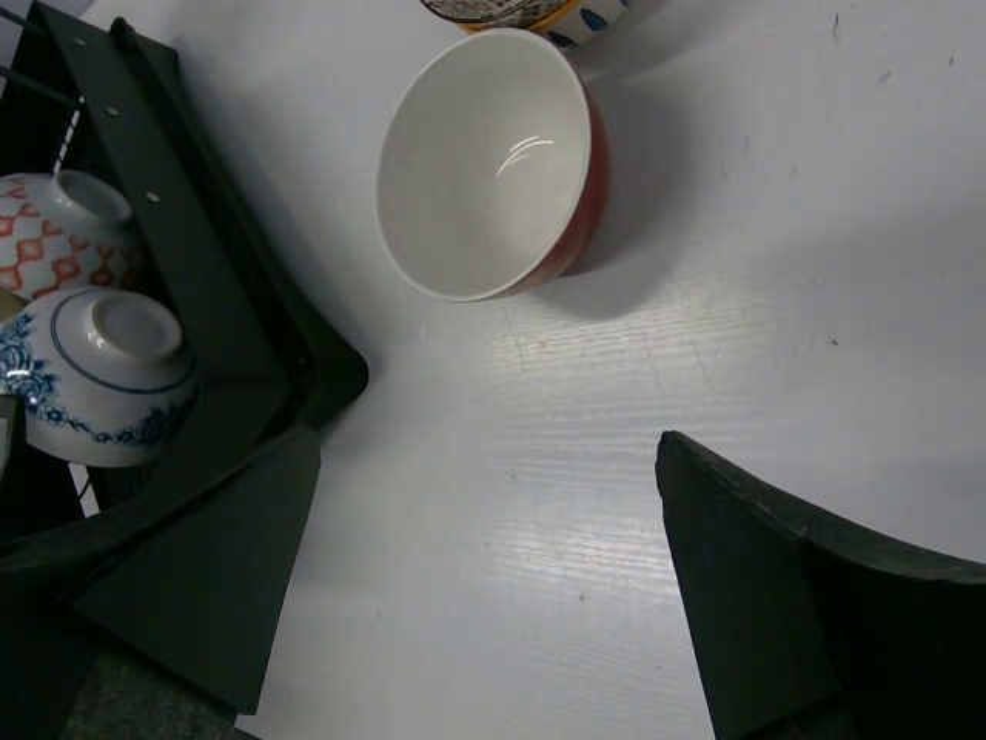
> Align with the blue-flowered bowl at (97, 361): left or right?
left
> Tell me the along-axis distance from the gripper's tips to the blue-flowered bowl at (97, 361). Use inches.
4.9 in
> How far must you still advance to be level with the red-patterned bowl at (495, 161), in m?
0.206 m
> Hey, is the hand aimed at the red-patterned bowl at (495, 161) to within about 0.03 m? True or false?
false
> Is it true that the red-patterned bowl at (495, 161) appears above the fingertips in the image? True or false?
true
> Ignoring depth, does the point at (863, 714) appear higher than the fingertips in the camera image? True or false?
false
